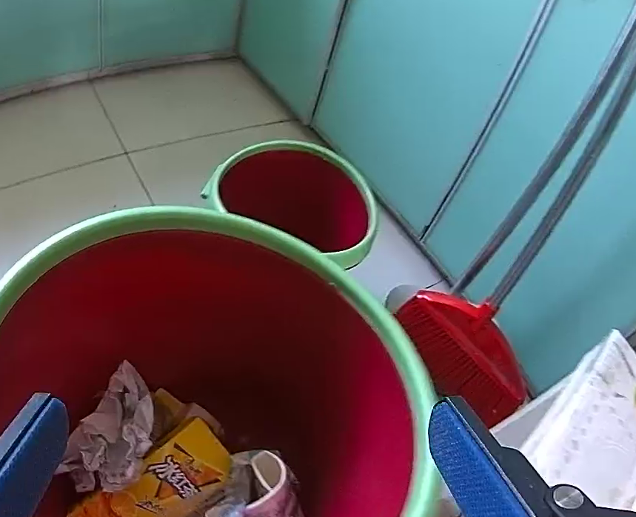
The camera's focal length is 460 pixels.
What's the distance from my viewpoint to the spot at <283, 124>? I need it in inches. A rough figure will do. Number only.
47
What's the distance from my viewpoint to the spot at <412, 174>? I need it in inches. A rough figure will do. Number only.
36
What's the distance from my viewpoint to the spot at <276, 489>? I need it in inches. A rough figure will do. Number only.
11
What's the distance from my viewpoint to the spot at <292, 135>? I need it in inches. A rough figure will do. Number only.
46
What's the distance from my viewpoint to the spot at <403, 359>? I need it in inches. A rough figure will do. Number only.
9
